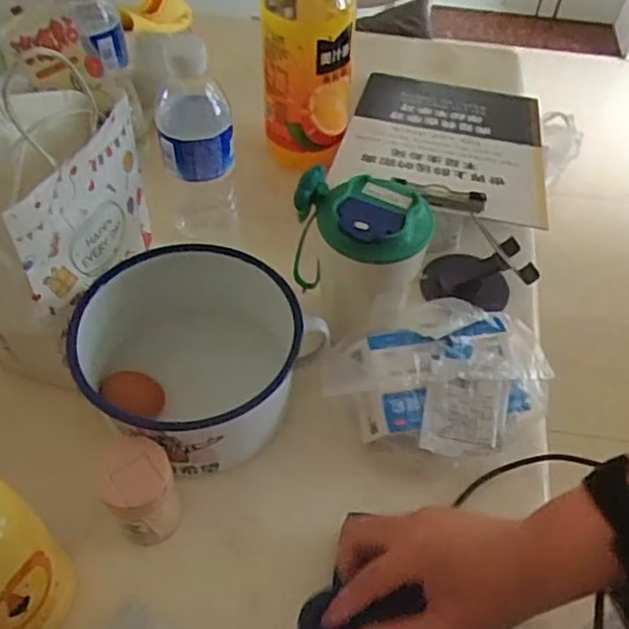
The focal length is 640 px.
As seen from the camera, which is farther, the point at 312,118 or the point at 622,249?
the point at 622,249

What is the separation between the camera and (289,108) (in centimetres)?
67.0

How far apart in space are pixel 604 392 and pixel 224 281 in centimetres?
203.7

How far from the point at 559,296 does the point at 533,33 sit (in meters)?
0.989

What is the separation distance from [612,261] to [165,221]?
1.678 m

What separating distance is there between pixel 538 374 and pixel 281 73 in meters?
0.379

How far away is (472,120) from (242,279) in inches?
15.90

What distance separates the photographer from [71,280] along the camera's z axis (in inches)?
19.05

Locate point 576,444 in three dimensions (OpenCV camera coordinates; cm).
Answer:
(54.6, 27.0, 133.7)

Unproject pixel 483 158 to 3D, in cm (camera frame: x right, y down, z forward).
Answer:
(18.7, -17.3, 70.9)

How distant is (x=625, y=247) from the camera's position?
188.9cm

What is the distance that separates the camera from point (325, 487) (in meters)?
0.516

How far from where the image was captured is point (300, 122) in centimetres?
67.8

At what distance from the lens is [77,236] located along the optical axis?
18.64 inches

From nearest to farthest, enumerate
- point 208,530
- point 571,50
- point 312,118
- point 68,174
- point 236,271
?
point 68,174, point 208,530, point 236,271, point 312,118, point 571,50

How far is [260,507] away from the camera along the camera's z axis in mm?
503

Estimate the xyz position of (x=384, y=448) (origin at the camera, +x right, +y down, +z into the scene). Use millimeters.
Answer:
(56, 108, 520)

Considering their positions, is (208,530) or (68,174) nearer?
(68,174)

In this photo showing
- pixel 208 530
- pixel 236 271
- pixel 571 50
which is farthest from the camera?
pixel 571 50

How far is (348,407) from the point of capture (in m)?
0.521

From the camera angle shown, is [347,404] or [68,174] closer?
[68,174]

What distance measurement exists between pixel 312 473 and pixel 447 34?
7.069ft

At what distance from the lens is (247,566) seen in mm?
484
